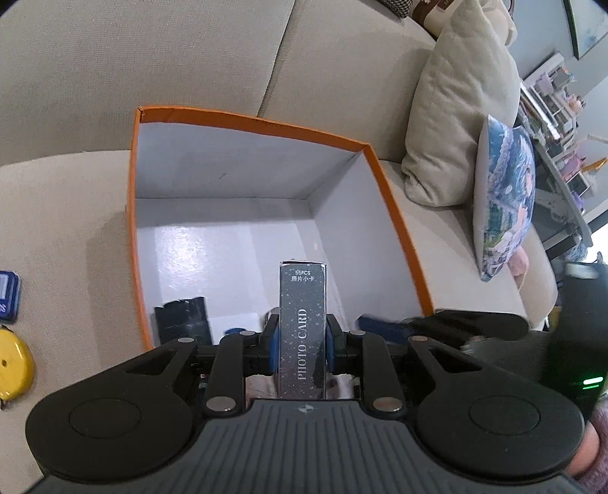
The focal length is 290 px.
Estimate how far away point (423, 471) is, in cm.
3.9
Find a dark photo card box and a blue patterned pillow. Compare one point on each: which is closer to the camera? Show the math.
Dark photo card box: at (303, 323), depth ~ 12.5 cm
Blue patterned pillow: at (501, 198), depth ~ 44.7 cm
Depths: 12.5 < 44.7
Answer: dark photo card box
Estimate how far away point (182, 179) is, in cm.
23.2
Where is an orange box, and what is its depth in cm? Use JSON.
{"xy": [395, 212], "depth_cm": 25.5}
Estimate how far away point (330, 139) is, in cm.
24.6
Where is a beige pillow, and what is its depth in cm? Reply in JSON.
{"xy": [456, 113], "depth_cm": 40.7}
